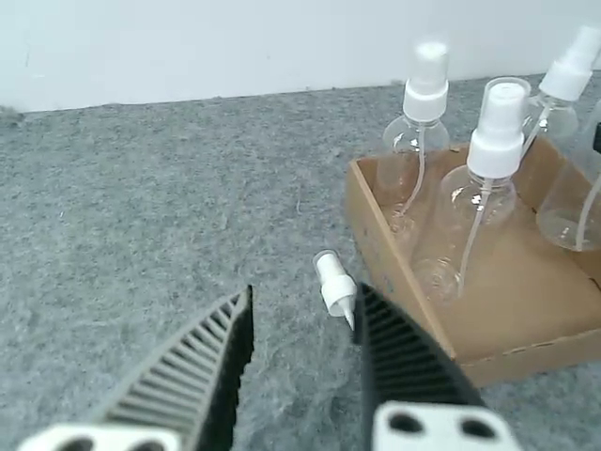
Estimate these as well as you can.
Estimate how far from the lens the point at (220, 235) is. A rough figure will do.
About 36 centimetres.
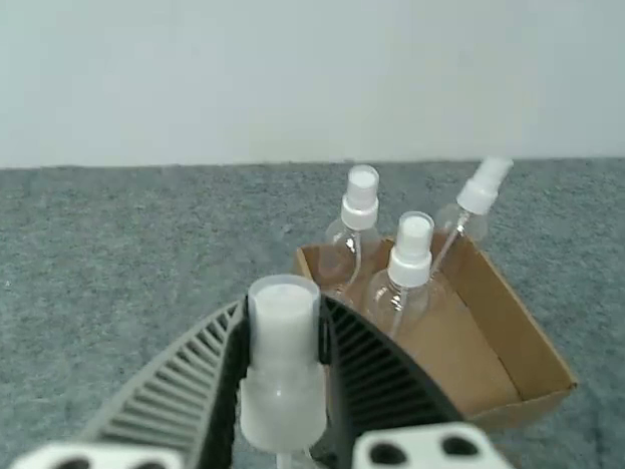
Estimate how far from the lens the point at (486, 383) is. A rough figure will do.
About 43 centimetres.
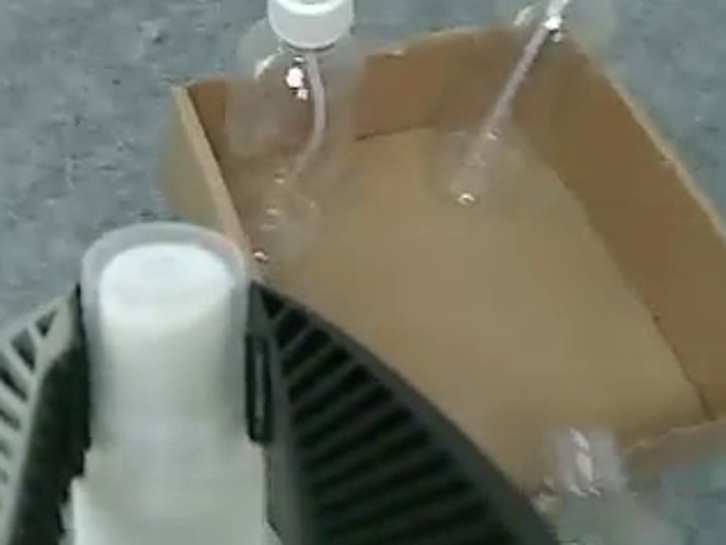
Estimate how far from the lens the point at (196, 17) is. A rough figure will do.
About 48 centimetres.
